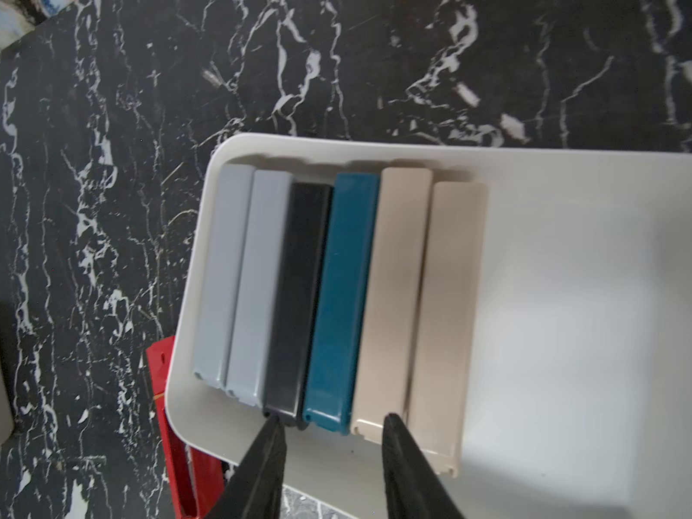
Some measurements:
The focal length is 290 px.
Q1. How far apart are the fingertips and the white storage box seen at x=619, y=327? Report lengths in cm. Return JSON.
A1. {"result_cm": 16.0}

